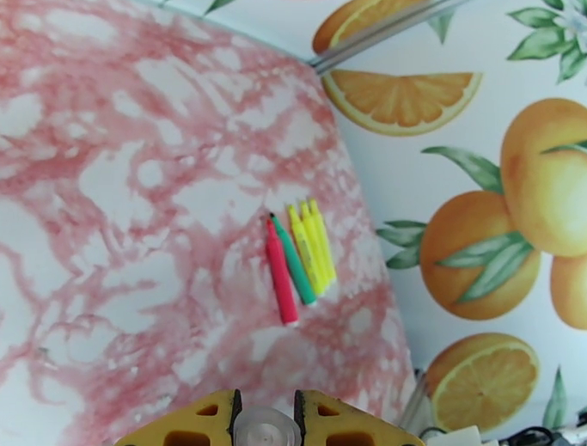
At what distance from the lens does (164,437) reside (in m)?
0.063

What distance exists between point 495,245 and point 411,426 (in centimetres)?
39.4

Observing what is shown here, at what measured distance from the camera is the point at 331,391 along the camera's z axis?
1.419 ft

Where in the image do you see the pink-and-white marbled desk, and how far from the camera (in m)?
[61, 218], 0.223 m

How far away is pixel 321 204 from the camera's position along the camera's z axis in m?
0.550

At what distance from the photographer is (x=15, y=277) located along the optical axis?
18.2 centimetres

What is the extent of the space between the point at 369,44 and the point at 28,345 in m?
0.770

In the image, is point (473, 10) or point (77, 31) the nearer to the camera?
point (77, 31)

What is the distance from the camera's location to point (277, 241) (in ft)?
1.340

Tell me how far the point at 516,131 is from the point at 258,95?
489mm

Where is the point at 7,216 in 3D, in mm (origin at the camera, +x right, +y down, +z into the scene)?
(-192, -5, 187)

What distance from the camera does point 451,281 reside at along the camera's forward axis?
0.700m

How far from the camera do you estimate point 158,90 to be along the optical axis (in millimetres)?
340

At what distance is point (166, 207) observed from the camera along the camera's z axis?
1.018 ft

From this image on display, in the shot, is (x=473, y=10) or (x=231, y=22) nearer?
(x=231, y=22)

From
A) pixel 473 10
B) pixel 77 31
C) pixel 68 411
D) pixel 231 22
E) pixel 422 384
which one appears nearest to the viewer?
pixel 68 411

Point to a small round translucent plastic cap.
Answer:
[264, 441]

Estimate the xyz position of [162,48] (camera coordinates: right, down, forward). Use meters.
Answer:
(-0.146, -0.199, 0.360)

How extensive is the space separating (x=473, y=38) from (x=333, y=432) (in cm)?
75.6
